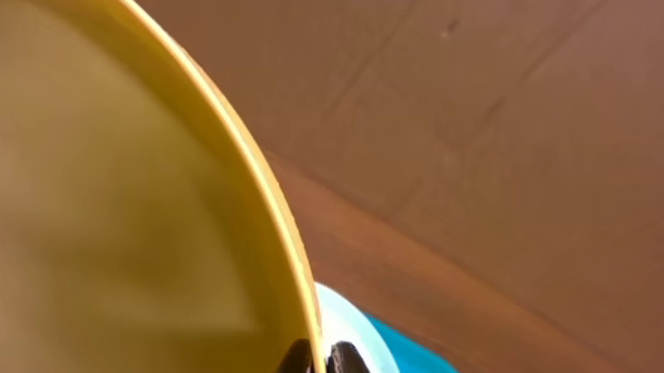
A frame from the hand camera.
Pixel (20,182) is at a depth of 11.9 cm.
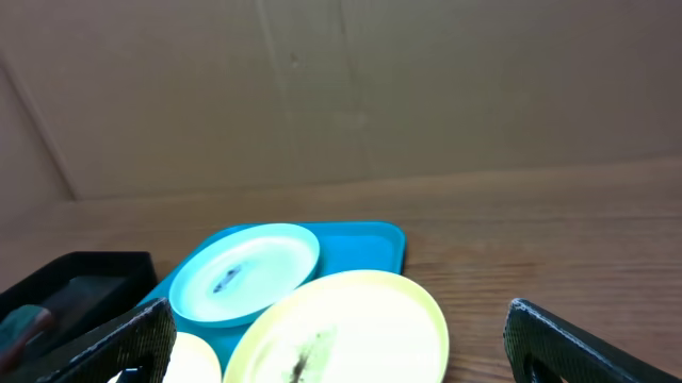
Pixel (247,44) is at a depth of 60.9 cm.
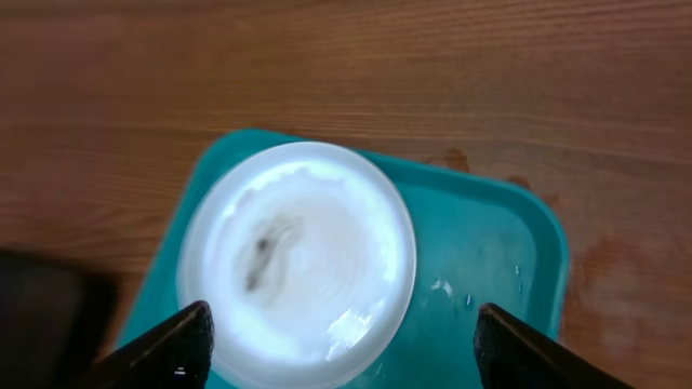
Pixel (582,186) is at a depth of 24.5 cm.
